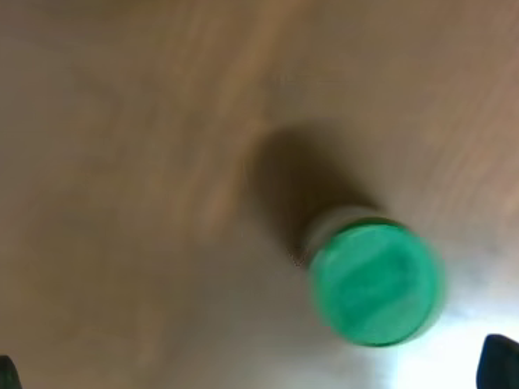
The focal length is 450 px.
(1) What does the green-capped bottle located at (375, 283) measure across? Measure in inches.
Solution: Something like 2.7 inches.
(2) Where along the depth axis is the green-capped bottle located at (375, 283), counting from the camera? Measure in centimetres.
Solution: It's roughly 23.7 centimetres from the lens.
